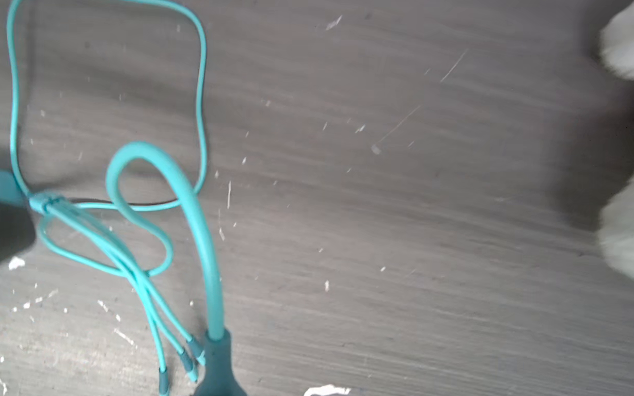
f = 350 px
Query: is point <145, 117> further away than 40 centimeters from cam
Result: no
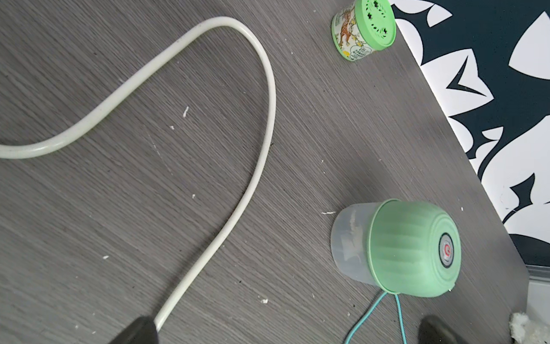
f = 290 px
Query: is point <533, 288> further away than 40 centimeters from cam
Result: yes
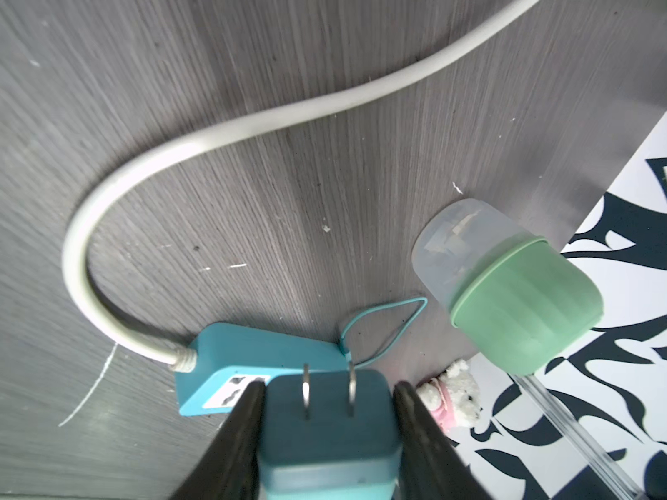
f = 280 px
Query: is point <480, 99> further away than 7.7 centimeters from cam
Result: yes
